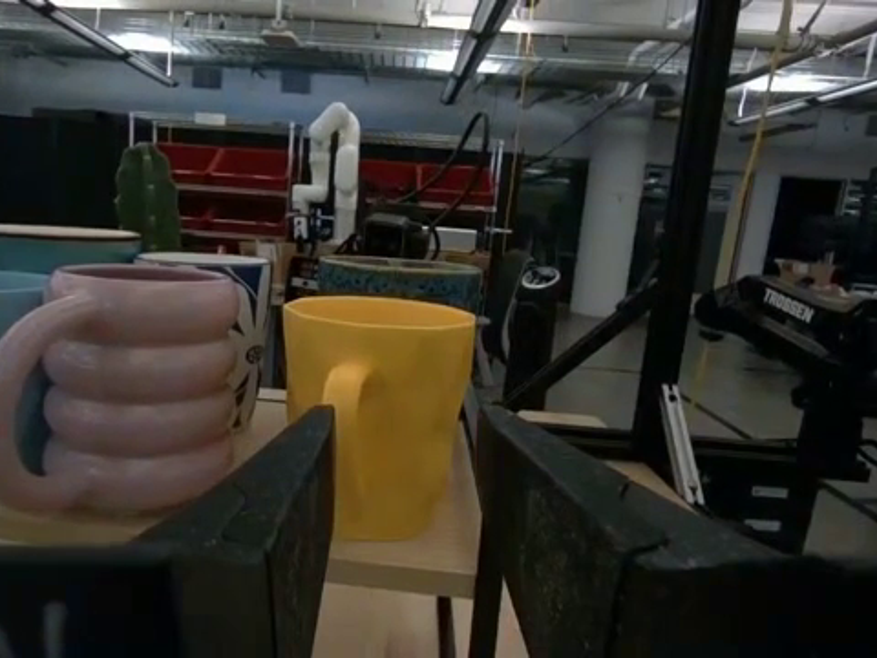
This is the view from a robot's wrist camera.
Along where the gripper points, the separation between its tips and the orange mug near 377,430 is 119 millimetres.
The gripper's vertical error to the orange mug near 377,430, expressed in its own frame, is 65 millimetres down.
